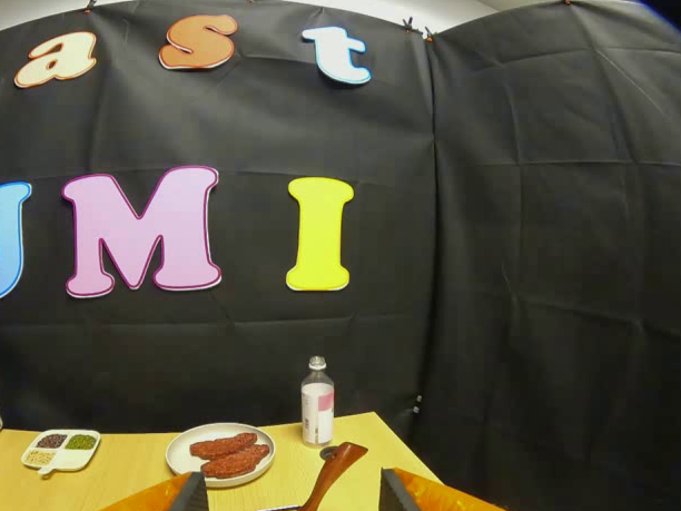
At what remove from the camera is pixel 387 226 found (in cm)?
101.6

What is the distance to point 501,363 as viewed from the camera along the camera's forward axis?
80.5cm

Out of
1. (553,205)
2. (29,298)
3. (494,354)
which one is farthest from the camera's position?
(494,354)

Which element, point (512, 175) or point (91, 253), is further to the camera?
point (512, 175)

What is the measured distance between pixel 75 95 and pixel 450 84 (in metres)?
1.085

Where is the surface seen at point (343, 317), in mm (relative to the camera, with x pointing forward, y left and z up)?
(937, -9, -187)

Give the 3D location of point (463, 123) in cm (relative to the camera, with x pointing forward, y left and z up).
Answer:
(97.8, -38.2, 47.1)

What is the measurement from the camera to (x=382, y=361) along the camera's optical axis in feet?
3.230

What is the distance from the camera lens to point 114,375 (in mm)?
659

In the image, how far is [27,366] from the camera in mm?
551

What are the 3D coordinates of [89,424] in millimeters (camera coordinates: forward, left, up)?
(610, 606, -444)

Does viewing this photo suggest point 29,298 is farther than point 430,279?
No

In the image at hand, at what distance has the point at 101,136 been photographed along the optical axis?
669 mm

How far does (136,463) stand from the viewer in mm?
461

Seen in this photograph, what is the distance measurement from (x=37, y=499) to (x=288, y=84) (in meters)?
1.223

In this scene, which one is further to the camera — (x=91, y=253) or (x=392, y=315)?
(x=392, y=315)

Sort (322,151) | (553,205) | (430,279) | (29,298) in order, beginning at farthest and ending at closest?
(430,279) > (322,151) > (553,205) > (29,298)

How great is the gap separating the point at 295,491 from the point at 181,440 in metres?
0.265

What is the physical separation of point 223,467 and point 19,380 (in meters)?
0.578

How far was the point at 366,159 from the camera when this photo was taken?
997 mm

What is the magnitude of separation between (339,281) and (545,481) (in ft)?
2.638

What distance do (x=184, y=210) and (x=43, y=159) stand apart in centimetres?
40.0

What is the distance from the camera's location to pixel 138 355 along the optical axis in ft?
2.272
